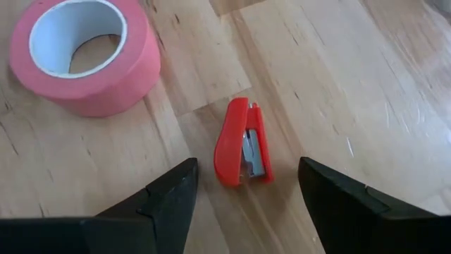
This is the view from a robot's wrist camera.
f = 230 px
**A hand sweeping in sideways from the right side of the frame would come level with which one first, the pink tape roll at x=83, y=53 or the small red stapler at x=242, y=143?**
the small red stapler

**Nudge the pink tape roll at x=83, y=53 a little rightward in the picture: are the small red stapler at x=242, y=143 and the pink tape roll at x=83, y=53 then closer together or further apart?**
closer together

